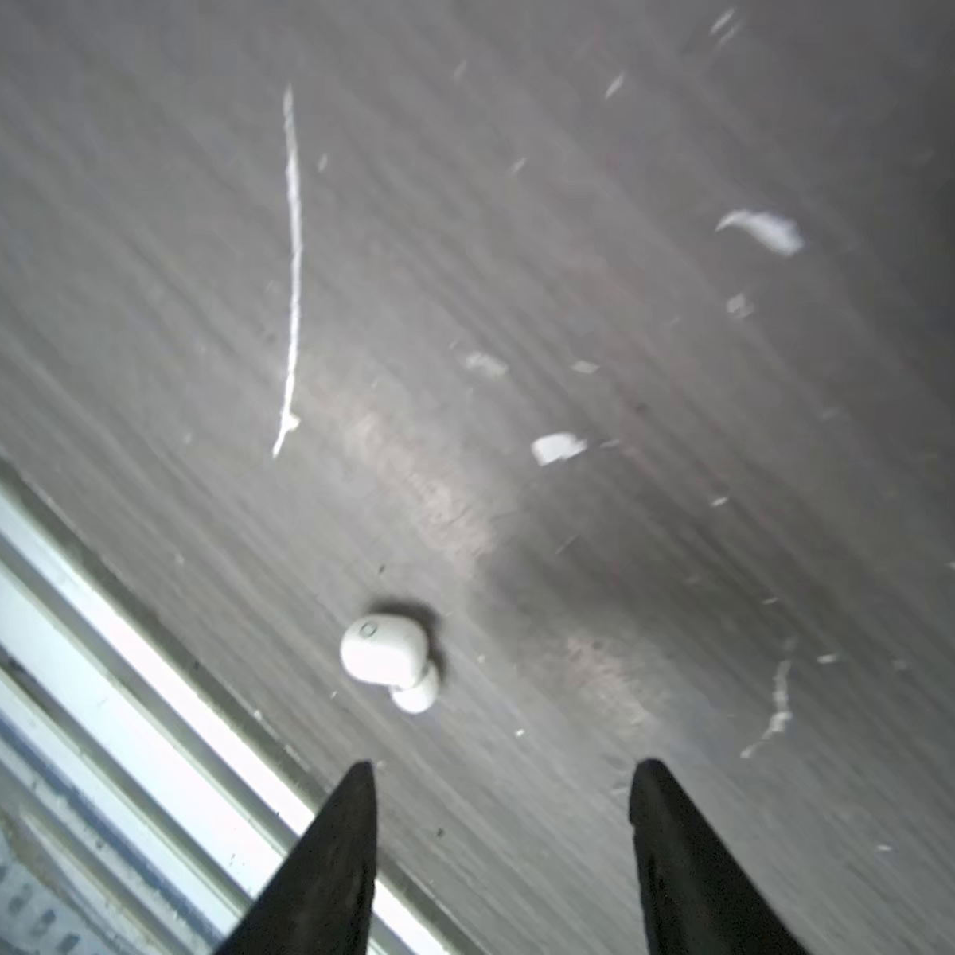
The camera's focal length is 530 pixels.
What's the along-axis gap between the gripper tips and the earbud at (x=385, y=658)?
Around 3.7 centimeters
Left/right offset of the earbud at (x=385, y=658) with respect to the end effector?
Left by 2.9 centimeters
